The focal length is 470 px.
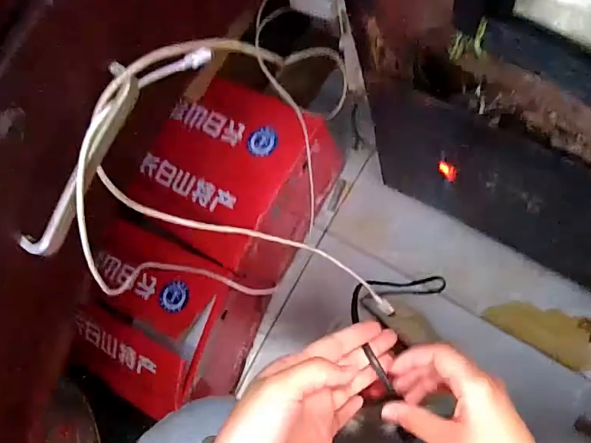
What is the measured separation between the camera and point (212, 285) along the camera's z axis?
60.4 cm

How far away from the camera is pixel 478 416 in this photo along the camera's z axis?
10.80 inches

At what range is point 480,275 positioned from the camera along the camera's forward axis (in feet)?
2.23

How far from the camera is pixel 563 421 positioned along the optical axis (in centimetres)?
64.1

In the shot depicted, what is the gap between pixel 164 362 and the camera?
595 millimetres

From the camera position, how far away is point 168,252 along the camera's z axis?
0.63 m

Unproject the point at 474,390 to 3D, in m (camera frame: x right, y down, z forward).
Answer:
(0.119, 0.113, 0.284)

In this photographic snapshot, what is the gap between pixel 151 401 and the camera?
59.4 centimetres

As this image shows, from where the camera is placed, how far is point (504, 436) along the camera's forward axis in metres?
0.27

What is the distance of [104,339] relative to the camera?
2.034 ft
